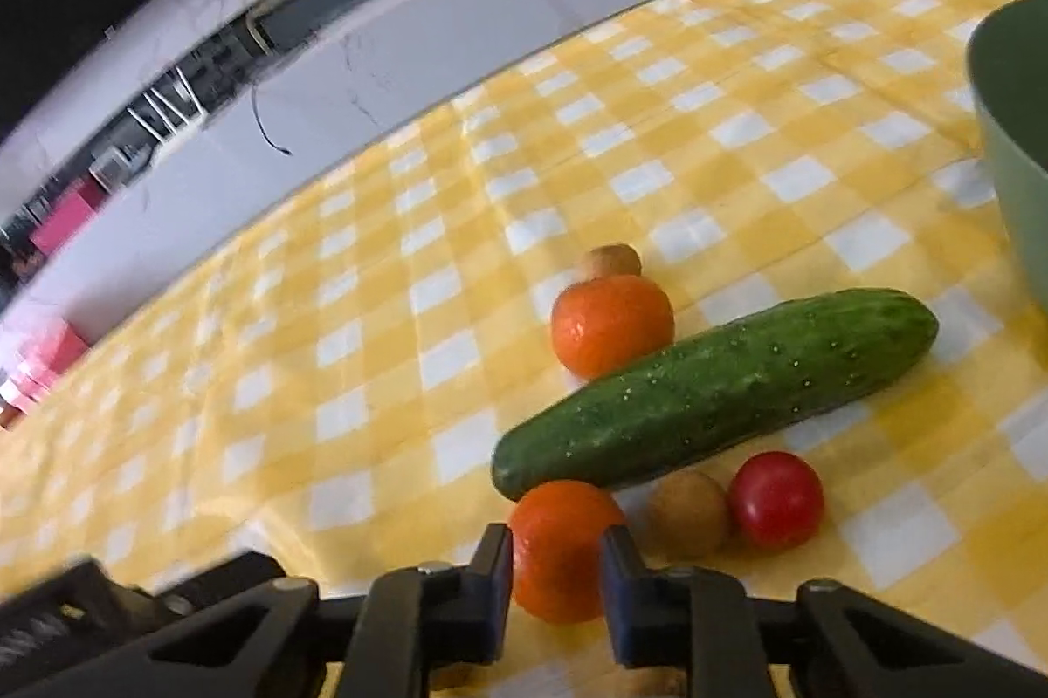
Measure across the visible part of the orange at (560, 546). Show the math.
Physical size ≈ 3.9 cm
Edges: (541, 618), (577, 482)
Apparent size = √((577 − 541)² + (618 − 482)²) = 141 px
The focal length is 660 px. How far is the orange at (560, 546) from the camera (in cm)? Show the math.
Distance from the camera = focal length × physical size / apparent size = 660 × 3.9 / 141 = 18.3 cm
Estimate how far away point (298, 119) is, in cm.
145.6
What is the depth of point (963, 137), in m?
0.253
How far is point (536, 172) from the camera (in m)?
0.369
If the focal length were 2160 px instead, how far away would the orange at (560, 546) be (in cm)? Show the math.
Distance from the camera = focal length × physical size / apparent size = 2160 × 3.9 / 141 = 59.7 cm
